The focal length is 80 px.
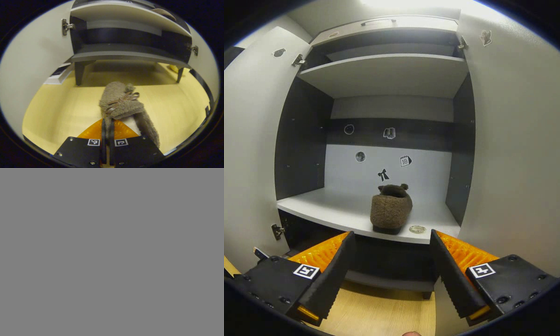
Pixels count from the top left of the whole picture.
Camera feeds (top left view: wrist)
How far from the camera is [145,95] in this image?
0.237 m

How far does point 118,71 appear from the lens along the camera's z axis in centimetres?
35.7

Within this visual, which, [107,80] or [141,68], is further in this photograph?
[141,68]

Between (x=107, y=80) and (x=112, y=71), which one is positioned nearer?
(x=107, y=80)

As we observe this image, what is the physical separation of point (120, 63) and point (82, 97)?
1.018 feet

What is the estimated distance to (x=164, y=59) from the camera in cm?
18.4

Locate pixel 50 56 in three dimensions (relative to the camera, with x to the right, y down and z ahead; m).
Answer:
(-0.116, -0.062, 0.098)

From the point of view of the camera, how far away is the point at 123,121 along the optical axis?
16.8cm

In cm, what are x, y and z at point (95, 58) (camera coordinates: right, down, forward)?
(-4.2, -7.5, 17.9)

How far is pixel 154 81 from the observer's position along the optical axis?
0.967ft

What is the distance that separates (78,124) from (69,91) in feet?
0.518

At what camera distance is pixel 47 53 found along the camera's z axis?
3.43 inches

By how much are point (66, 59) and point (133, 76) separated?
0.267 metres

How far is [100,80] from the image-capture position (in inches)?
12.11

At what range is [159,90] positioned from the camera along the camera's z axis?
0.829 feet

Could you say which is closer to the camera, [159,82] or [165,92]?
[165,92]

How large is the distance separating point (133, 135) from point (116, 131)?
2.8cm

